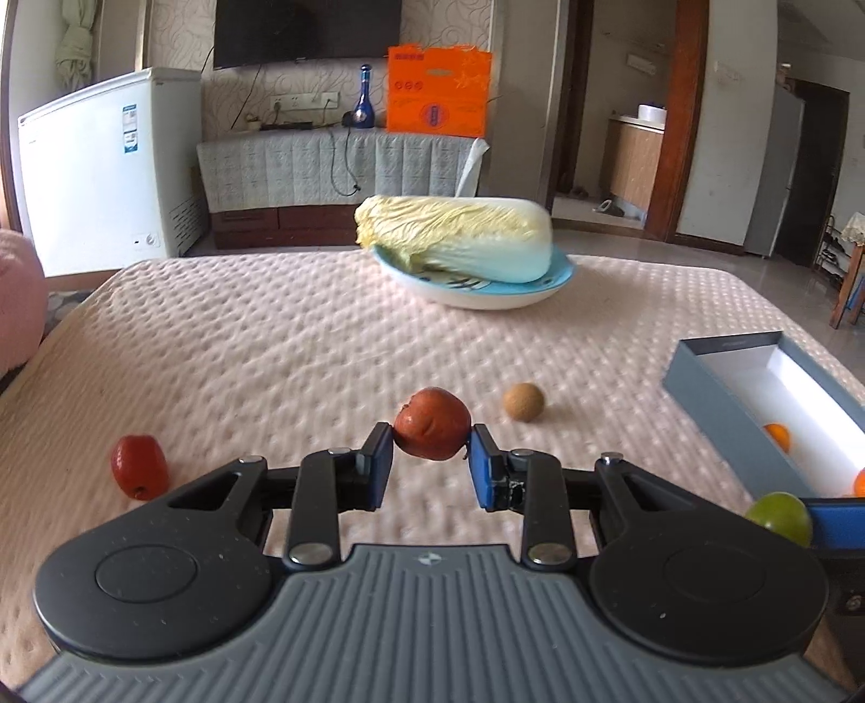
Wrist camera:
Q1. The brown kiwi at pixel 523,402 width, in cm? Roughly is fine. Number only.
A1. 3

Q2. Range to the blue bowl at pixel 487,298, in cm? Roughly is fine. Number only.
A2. 33

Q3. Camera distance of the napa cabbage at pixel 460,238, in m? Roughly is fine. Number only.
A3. 0.36

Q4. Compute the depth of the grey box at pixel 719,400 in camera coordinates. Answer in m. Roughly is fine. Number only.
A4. 0.22

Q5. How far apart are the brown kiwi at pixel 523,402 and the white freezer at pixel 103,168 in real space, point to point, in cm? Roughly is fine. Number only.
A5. 179

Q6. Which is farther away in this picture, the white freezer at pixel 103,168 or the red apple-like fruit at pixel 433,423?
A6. white freezer

